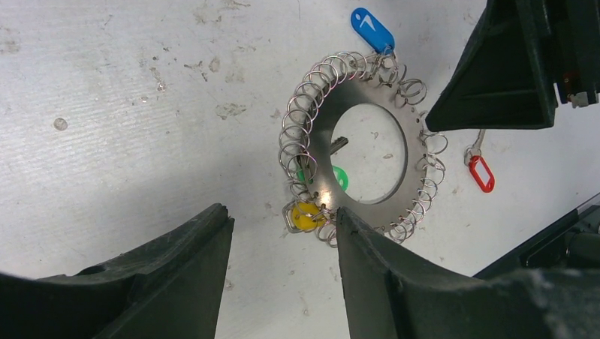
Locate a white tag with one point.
No white tag in view, so I can't say.

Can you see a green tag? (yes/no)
yes

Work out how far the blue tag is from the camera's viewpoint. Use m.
In camera coordinates, the blue tag has a depth of 0.281 m.

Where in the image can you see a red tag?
481,173

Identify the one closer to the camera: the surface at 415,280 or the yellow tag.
In the depth comparison of the surface at 415,280 and the yellow tag, the closer one is the surface at 415,280.

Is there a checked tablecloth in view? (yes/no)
no

